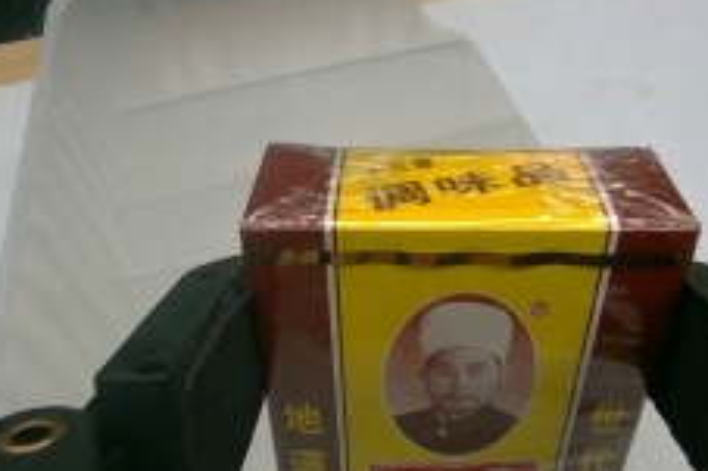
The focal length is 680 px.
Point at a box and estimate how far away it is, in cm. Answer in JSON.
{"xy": [469, 272], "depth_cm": 8.4}
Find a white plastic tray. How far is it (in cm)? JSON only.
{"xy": [238, 48], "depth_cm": 25.7}
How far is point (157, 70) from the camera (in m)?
0.254
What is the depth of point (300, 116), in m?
0.245
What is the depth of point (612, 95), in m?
0.320
